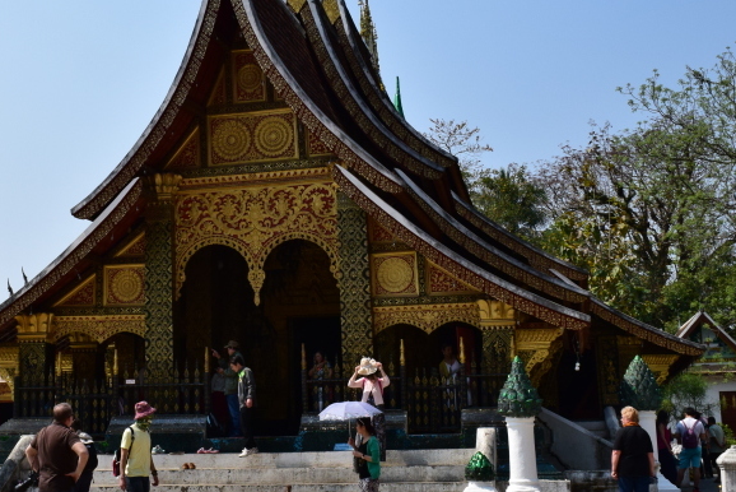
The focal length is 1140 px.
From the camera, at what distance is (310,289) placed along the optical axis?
759 inches

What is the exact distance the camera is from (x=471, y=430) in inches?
558

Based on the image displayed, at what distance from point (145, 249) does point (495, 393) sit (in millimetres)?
5345

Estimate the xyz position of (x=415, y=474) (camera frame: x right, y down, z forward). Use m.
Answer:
(0.52, 2.51, 12.66)

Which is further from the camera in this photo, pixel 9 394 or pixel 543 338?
pixel 9 394

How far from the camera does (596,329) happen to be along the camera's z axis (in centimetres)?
1889

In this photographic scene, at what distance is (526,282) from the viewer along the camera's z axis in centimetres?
1515

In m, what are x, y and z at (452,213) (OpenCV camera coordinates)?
(1.47, -0.57, 20.04)

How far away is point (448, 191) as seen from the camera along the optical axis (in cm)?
2007

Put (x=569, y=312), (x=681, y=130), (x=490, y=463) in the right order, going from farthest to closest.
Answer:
(x=681, y=130), (x=569, y=312), (x=490, y=463)

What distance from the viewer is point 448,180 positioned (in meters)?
21.3

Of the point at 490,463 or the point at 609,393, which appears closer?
the point at 490,463

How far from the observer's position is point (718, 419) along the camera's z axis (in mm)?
40235

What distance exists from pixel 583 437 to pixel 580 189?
979 inches

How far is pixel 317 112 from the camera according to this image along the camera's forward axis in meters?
15.3

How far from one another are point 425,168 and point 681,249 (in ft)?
69.0

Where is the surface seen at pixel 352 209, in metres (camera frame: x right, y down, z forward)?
(-0.22, -0.50, 15.60)

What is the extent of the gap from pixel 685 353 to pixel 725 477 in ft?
18.2

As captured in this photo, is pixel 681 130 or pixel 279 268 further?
pixel 681 130

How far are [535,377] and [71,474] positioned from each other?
801 centimetres

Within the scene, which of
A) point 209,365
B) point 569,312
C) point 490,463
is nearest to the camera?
point 490,463

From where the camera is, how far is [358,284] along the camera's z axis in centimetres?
1538

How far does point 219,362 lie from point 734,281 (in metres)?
21.7
